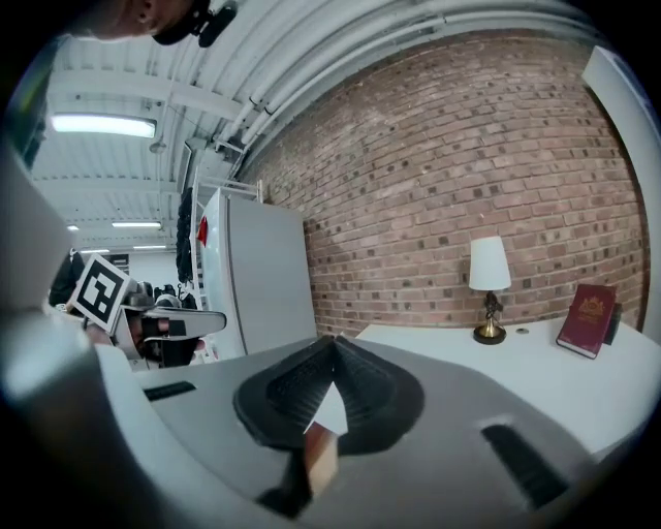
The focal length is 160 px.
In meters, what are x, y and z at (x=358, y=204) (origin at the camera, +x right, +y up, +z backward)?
(0.138, 0.322, -0.838)

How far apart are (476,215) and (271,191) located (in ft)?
5.03

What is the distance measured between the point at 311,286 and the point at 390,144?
3.319 feet

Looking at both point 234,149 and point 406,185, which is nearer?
point 406,185

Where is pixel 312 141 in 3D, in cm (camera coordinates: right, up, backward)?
(-16.5, 91.6, -101.0)

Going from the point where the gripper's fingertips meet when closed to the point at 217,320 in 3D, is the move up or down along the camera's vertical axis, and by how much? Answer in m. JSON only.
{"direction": "down", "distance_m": 0.024}

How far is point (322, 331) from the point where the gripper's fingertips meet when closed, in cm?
105.4

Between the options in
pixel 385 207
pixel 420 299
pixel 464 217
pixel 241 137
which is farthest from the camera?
pixel 241 137

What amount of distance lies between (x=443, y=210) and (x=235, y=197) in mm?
961

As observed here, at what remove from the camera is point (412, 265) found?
692mm

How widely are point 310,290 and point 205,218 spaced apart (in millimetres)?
761

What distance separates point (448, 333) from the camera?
552 millimetres

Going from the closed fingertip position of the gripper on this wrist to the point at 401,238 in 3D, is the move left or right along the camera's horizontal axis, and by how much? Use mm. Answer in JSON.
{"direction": "right", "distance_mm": 331}

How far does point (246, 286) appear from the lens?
66.0 cm

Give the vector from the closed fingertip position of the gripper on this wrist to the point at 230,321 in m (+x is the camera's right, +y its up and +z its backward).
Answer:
(-0.441, -0.208, -0.475)

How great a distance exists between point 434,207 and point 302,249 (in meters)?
0.77

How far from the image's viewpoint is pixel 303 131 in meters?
1.06

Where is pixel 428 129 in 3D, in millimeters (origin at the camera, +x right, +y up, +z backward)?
(464, 653, -566)

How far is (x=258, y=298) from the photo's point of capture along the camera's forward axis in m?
0.70

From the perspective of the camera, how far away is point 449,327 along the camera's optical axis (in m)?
0.59

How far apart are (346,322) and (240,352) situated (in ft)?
2.00

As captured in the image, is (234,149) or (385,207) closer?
(385,207)

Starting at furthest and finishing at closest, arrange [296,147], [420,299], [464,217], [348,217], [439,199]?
1. [296,147]
2. [348,217]
3. [420,299]
4. [439,199]
5. [464,217]

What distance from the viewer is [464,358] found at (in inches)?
14.77

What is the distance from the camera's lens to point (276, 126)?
125.7 centimetres

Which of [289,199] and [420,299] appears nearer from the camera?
[420,299]

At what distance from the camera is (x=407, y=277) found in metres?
0.71
